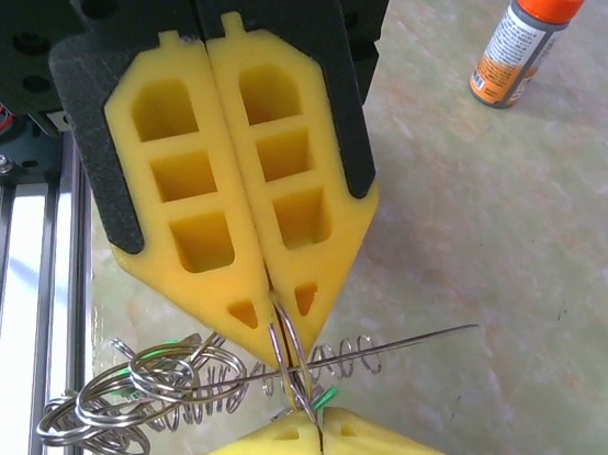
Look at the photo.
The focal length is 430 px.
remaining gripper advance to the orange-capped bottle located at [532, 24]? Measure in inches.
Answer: 13.2in
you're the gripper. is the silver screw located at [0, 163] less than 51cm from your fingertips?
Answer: yes
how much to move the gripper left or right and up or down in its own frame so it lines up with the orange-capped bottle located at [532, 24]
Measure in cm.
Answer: right: 18.2cm, up: 10.6cm
